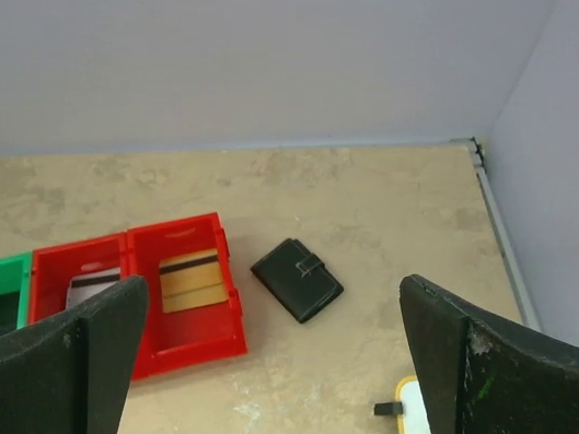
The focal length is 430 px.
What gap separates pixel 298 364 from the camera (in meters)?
0.525

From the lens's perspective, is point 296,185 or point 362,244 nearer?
point 362,244

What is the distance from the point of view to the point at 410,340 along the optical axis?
139 millimetres

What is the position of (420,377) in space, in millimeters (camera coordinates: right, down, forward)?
(40, 49, 129)

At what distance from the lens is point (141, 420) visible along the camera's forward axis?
1.602 feet

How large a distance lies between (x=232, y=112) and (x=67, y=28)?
9.80 inches

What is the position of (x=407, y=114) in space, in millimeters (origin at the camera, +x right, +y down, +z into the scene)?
(187, -163, 696)

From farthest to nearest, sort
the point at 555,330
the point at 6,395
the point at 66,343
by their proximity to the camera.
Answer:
the point at 555,330, the point at 66,343, the point at 6,395

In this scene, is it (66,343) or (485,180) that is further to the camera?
(485,180)

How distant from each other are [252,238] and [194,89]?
0.240 m

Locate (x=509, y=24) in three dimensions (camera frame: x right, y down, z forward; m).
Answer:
(0.285, -0.249, 0.572)

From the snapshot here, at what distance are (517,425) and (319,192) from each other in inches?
23.83

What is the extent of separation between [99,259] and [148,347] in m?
0.155

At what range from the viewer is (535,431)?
0.236ft

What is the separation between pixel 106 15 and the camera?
21.62 inches

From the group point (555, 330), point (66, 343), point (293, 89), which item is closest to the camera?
point (66, 343)

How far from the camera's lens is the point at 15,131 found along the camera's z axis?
0.700 meters

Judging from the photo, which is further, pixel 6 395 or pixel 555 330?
pixel 555 330

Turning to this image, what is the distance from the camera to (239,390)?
1.663ft

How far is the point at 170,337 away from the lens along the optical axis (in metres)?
0.538

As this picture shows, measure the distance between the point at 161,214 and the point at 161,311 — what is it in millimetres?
165

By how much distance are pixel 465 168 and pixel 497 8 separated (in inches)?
9.36

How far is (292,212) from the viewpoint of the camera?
657mm
